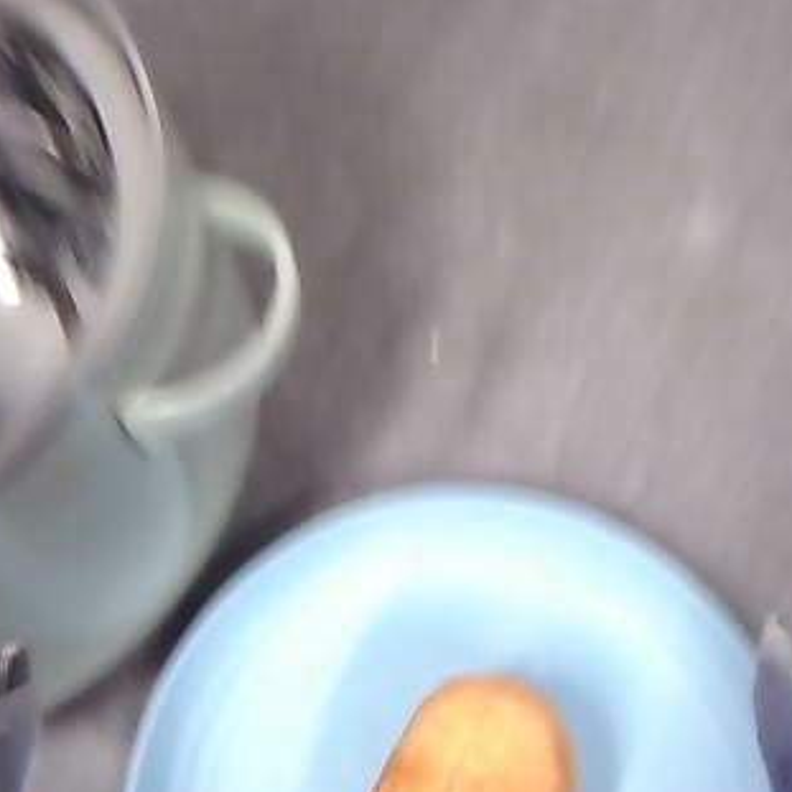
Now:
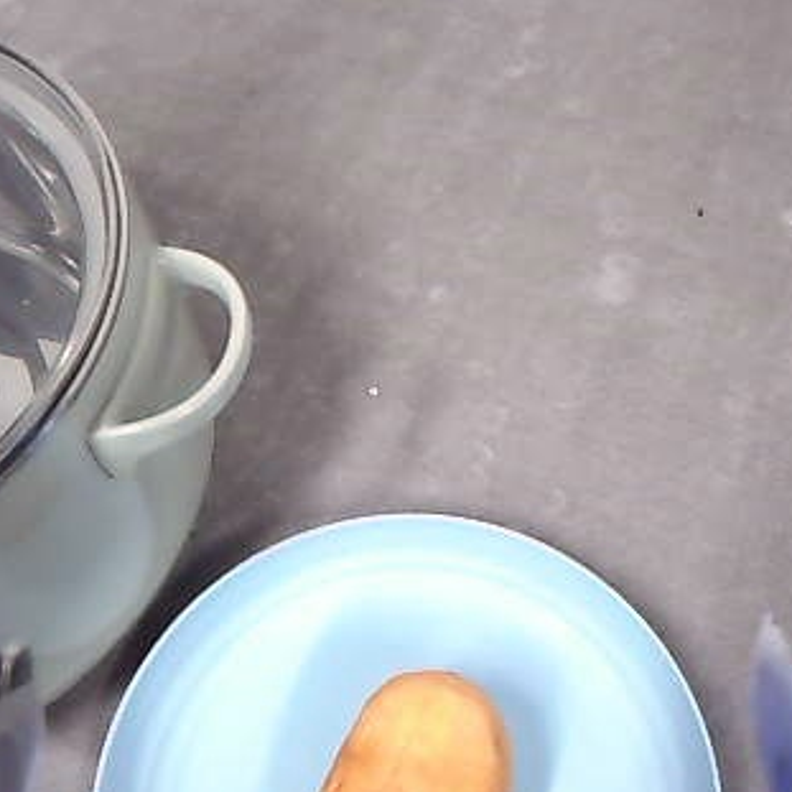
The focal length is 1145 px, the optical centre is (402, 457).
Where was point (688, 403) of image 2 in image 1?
[783, 373]
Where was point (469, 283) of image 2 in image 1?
[542, 232]
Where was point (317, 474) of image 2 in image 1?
[370, 439]
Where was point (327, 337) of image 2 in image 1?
[384, 289]
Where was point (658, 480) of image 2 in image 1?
[747, 458]
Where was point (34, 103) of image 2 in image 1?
[65, 29]
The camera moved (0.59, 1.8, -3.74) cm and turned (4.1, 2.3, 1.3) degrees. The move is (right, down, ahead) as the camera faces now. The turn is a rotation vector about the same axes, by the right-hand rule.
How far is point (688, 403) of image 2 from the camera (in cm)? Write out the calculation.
Match in image 1: (783, 373)
Lens distortion: small
Corrected for the turn = (783, 373) rotated by (-4.1, -2.3, -1.3) degrees = (731, 448)
Shift in y = 448 - 403 = 45 px
Pixels from centre = 448 - 457 = -9 px
Depth = (focal length × move down - pixels from centre × move ahead) / shift = (1145 × 1.8 - (-9) × (-3.74)) / 45 = (2061 - 33.66) / 45 = 2027.34 / 45 = 45.1 cm
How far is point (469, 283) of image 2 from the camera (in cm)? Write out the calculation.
Match in image 1: (542, 232)
Lens distortion: small
Corrected for the turn = (542, 232) rotated by (-4.1, -2.3, -1.3) degrees = (490, 314)
Shift in y = 314 - 283 = 31 px
Pixels from centre = 314 - 457 = -143 px
Depth = (focal length × move down - pixels from centre × move ahead) / shift = (1145 × 1.8 - (-143) × (-3.74)) / 31 = (2061 - 534.82) / 31 = 1526.18 / 31 = 49.2 cm
